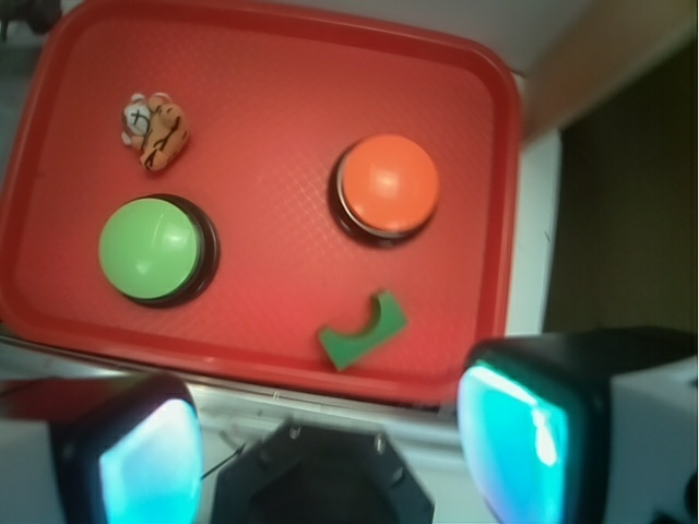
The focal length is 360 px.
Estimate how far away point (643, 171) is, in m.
0.26
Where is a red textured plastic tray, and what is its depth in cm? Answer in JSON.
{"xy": [274, 64], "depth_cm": 29.3}
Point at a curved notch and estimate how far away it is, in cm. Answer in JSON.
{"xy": [364, 331], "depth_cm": 27.6}
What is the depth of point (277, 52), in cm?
29.4
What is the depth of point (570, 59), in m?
0.26
